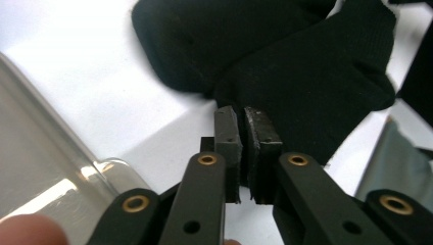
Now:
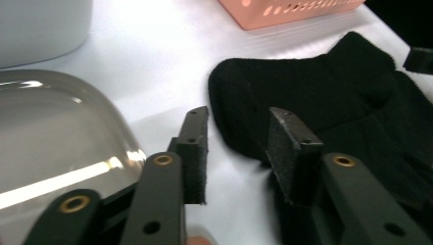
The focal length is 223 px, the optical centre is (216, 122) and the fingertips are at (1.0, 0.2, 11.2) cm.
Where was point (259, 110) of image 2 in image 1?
[196, 42]
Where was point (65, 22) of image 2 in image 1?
out of view
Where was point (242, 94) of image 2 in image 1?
[172, 27]
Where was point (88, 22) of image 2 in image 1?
out of view
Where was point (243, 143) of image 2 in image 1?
[181, 77]
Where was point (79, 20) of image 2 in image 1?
out of view
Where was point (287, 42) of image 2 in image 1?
out of view
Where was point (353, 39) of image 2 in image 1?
out of view
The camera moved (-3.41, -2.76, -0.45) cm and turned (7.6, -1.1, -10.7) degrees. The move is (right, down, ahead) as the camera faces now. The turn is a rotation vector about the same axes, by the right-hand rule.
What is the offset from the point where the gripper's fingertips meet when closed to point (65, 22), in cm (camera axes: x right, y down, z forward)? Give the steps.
Same point in image 1: out of view, so can't triangulate
Depth by eye ≈ 10.0 cm
Right of the camera = (x - centre x) × depth / focal length = (65 - 216) × 10.0 / 223 = -6.8 cm
Down from the camera = (y - centre y) × depth / focal length = (22 - 122) × 10.0 / 223 = -4.5 cm
Offset = (right, down, depth) - fingertips = (-6.8, -4.5, 10.0) - (1.0, 0.2, 11.2) = (-7.8, -4.7, -1.2) cm
Between the fingers? no
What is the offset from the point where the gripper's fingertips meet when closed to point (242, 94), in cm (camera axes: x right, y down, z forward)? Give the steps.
Same point in image 1: (172, 27)
Lens distortion: small
Without the rotation = (172, 27) rotated by (-7.6, 1.1, 10.7) degrees = (193, 55)
Parallax in x = 193 - 242 = -49 px
Pixels from centre = 193 - 216 = -23 px
Depth = (focal length × move right - pixels from centre × move ahead) / parallax = (223 × (-3.41) - (-23) × (-0.45)) / (-49) = (-760.43 - 10.35) / (-49) = -770.78 / (-49) = 15.7 cm
Right of the camera = (x - centre x) × depth / focal length = (242 - 216) × 15.7 / 223 = 1.8 cm
Down from the camera = (y - centre y) × depth / focal length = (94 - 122) × 15.7 / 223 = -2.0 cm
Offset = (right, down, depth) - fingertips = (1.8, -2.0, 15.7) - (1.0, 0.2, 11.2) = (0.8, -2.2, 4.5) cm
Between the fingers? no
